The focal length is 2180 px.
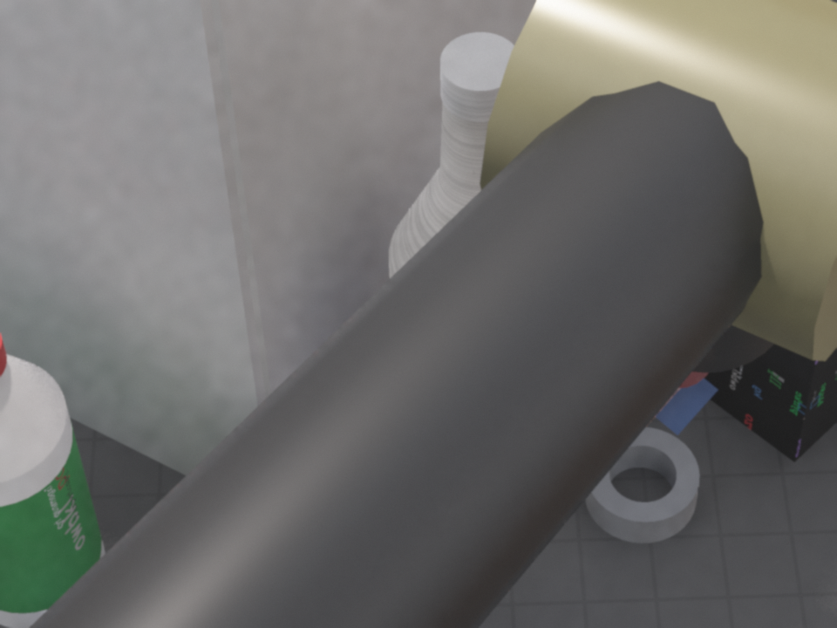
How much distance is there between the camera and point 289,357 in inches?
38.11

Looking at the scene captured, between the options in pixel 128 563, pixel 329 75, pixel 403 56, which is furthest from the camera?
pixel 403 56

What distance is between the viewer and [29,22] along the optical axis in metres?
0.837

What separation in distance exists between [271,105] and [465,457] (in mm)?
364

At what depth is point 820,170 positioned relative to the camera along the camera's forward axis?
1.928ft

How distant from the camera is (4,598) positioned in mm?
989

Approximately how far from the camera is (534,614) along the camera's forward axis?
101.0 centimetres

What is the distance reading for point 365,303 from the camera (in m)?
0.561

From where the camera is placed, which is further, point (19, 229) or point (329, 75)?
point (19, 229)

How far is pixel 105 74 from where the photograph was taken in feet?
2.741

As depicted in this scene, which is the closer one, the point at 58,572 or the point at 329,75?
the point at 329,75

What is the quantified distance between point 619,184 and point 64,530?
464 mm

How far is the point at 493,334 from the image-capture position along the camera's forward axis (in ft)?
1.734

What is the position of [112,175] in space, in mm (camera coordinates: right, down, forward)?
(-125, -56, 888)

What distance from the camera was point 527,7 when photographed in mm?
1062

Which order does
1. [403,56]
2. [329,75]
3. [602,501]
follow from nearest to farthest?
[329,75] < [403,56] < [602,501]

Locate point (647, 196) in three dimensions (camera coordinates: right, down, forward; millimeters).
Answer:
(60, -31, 572)

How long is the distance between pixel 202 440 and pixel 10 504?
0.121 m

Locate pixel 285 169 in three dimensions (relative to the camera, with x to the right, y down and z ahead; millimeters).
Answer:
(-54, -58, 883)

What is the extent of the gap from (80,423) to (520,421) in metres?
0.592

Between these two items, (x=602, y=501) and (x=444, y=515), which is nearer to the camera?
(x=444, y=515)

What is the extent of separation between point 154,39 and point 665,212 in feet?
0.951

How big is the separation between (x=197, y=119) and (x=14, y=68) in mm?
92
